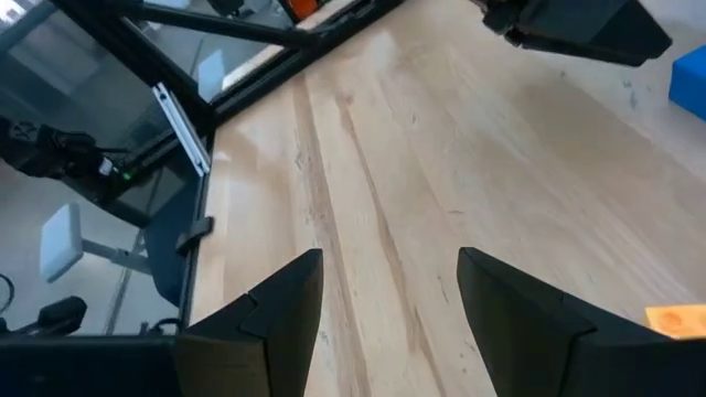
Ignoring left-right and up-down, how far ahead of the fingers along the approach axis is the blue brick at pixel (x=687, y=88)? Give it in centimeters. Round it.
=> The blue brick at pixel (x=687, y=88) is 14 centimeters ahead.
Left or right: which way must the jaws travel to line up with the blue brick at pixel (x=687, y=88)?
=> Right, judging by the image.
